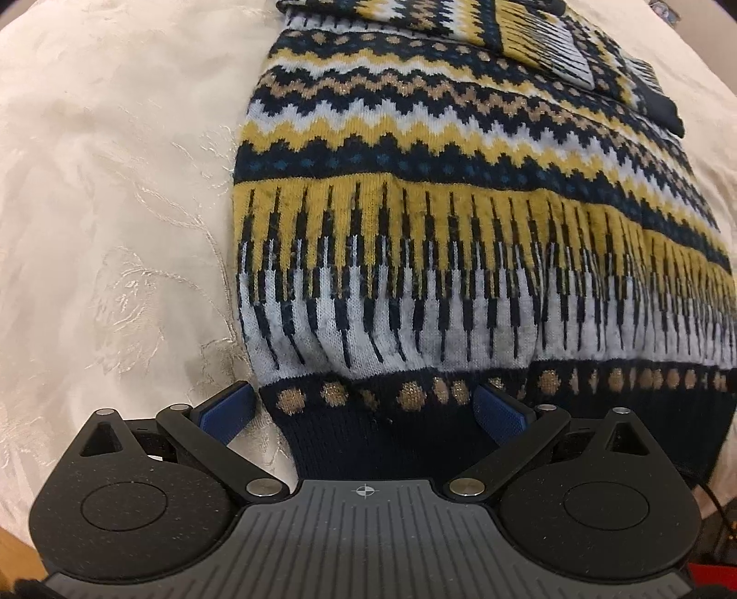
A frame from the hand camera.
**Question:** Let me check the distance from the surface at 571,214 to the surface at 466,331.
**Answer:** 9.5cm

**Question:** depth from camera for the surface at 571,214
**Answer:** 16.2cm

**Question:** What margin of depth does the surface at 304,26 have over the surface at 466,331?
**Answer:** 2.2cm

